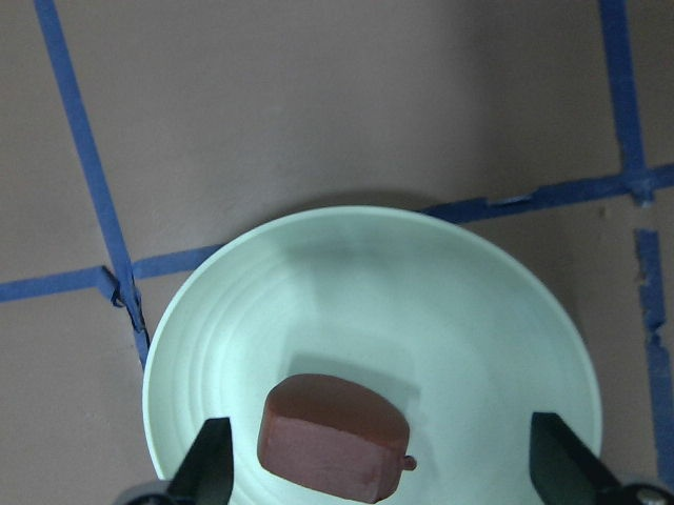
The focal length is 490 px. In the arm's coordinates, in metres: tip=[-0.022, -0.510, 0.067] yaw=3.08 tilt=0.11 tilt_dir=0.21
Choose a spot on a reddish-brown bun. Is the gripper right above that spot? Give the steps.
Reddish-brown bun: pixel (334, 436)
Where the gripper would land: (382, 356)
Gap right in the image ≈ -0.018 m
Gap up in the image ≈ -0.016 m
Image right, in the arm's axes = (cos(yaw), sin(yaw)) = (cos(3.08), sin(3.08)) = (-0.998, 0.062)
Image up, in the arm's axes = (-sin(yaw), cos(yaw)) = (-0.062, -0.998)
Move = gap right × image right + gap up × image up = -0.018 × (-0.998, 0.062) + (-0.016) × (-0.062, -0.998) = (0.019, 0.015) m
Target = tip + move = (-0.022, -0.510) + (0.019, 0.015) = (-0.003, -0.495) m
Length of the move = √(0.019² + 0.015²) = 0.024 m
Lined up (within 0.02 m)? 0.024 ≥ 0.02, so no
